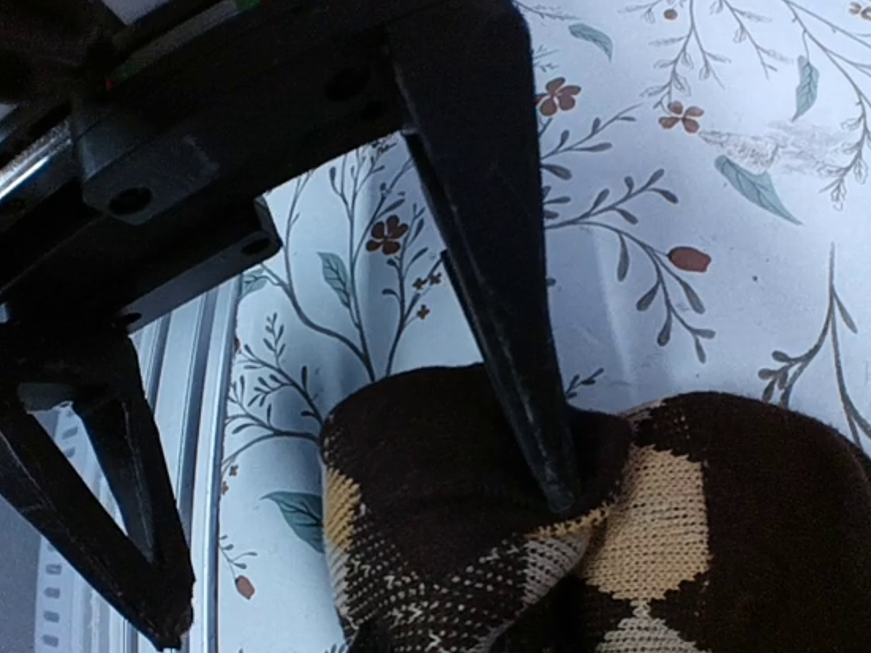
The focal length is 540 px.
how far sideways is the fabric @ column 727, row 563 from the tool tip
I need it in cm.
right: 5.1

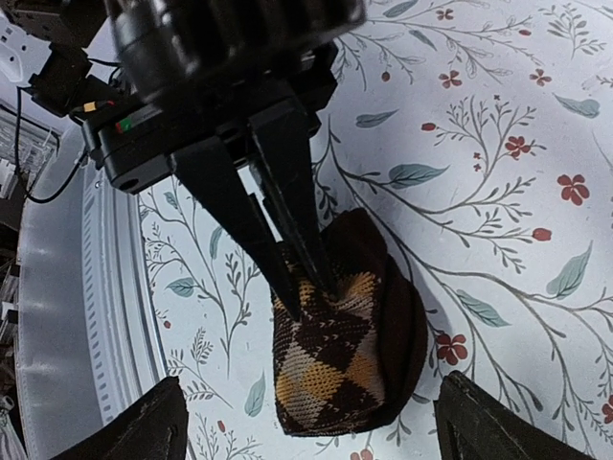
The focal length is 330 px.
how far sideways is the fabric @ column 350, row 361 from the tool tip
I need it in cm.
right: 1.4

